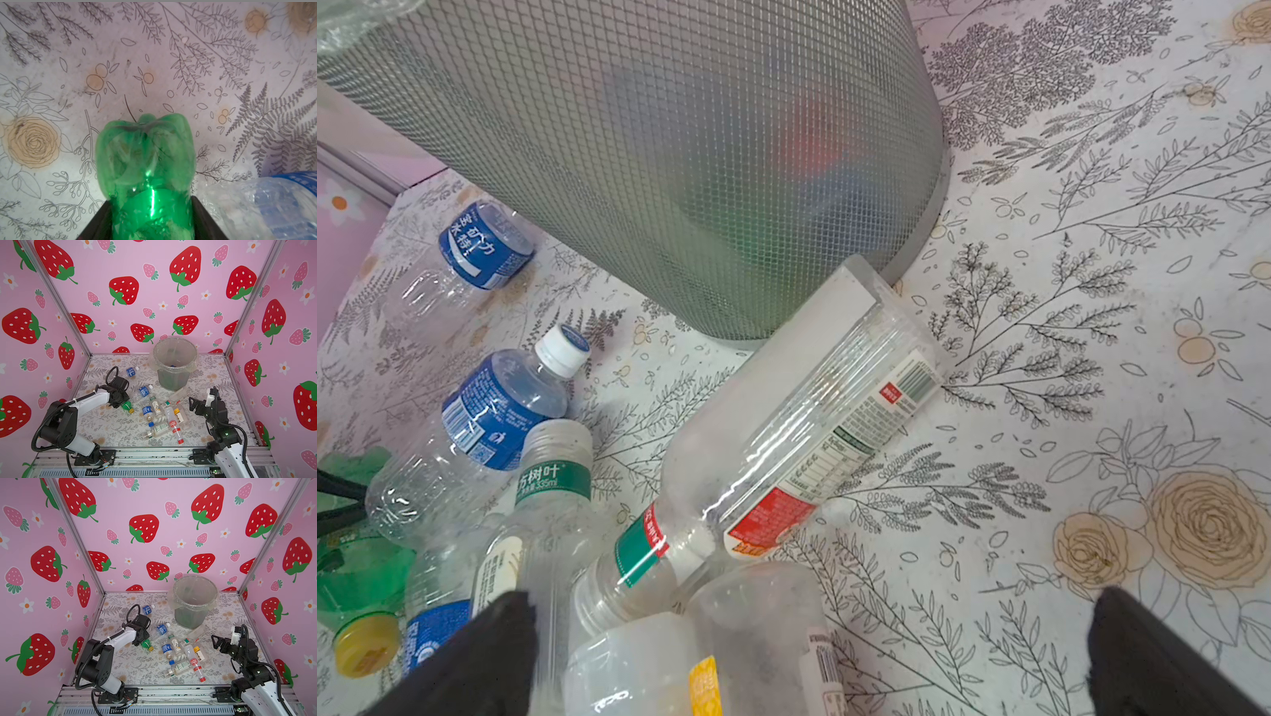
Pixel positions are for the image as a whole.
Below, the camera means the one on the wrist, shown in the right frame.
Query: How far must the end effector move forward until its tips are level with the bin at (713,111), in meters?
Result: About 0.153 meters along the axis.
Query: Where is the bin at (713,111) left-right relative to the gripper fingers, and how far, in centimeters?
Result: 3.4 centimeters to the left, approximately.
